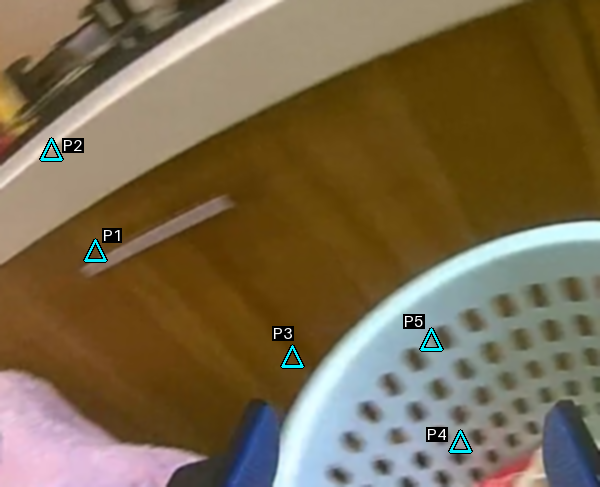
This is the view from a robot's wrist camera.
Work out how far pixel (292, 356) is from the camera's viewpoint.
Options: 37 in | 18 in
18 in
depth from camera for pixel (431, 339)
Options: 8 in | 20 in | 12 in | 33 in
12 in
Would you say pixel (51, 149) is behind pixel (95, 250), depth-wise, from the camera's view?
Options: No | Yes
No
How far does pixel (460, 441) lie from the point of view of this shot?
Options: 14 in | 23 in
14 in
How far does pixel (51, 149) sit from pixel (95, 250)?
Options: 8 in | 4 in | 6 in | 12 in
4 in
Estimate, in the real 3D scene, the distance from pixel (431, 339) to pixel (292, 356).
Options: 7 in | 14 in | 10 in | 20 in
7 in
